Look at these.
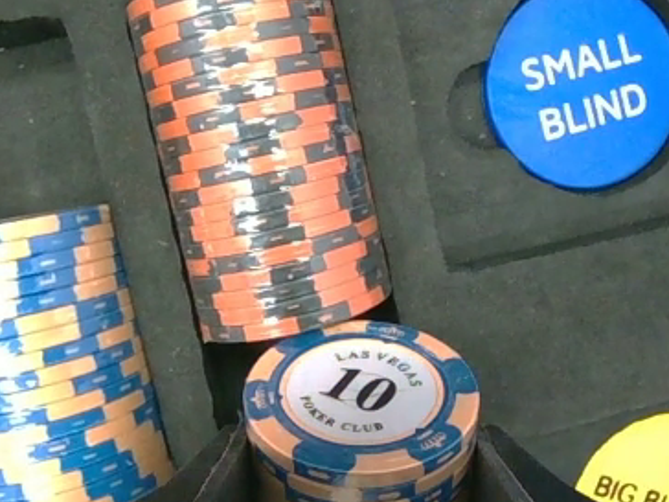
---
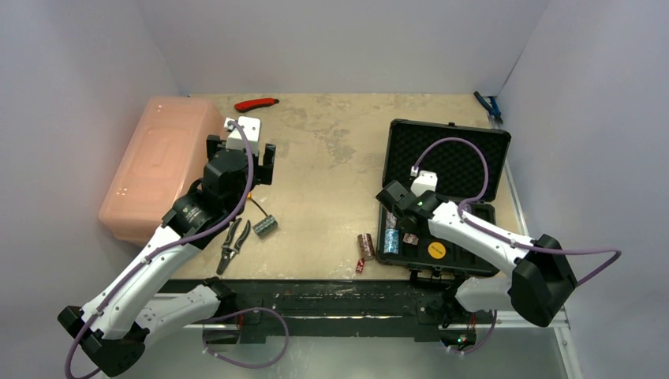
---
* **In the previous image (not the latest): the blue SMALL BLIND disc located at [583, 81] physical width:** 1.9 inches.
